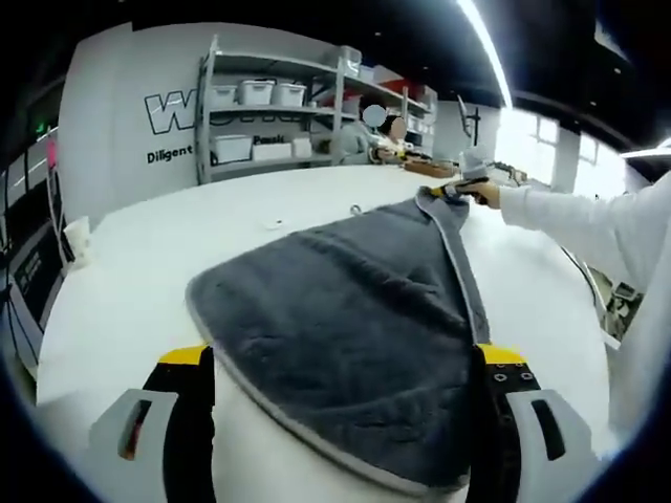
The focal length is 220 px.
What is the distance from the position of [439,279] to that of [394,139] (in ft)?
7.107

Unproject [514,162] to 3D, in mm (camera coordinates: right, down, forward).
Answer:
(4657, -2368, 4236)

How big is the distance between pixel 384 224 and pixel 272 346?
0.984 ft

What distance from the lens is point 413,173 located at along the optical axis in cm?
123.8

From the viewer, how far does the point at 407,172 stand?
125.8 cm

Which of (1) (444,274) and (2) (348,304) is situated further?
(1) (444,274)

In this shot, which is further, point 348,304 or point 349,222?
point 349,222

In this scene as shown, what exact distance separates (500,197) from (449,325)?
16.17 inches

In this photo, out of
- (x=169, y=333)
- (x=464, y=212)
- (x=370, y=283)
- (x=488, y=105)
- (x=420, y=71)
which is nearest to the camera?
(x=169, y=333)

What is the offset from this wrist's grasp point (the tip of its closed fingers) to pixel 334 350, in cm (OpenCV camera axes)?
(-0.1, 2.8, 4.0)

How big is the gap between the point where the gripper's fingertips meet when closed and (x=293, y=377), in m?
0.053

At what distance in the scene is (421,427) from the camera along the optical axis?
0.337 feet

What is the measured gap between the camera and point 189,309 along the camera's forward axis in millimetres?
188

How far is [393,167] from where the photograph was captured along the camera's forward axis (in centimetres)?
142.4

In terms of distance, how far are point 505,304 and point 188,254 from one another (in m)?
0.450

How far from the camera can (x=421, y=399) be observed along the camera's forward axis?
122 millimetres

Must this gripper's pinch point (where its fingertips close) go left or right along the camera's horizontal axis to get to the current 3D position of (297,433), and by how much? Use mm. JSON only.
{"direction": "left", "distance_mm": 24}

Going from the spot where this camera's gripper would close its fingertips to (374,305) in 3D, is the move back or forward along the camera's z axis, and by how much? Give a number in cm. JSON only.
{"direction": "forward", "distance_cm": 8.7}

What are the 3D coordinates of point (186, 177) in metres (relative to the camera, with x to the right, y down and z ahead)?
(-1.656, -0.796, 1.885)

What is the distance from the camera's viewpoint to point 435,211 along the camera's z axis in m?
0.444

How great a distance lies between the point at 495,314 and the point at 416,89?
18.603 feet

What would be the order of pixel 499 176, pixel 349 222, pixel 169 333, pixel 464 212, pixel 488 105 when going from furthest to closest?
pixel 488 105 → pixel 499 176 → pixel 464 212 → pixel 349 222 → pixel 169 333

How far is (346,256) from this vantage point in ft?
0.931

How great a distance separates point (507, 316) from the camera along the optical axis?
0.197 m

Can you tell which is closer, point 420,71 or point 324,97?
point 324,97

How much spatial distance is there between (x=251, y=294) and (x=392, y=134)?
222.5 centimetres

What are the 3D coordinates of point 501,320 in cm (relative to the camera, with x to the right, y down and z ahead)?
(18.2, 7.7, 19.3)
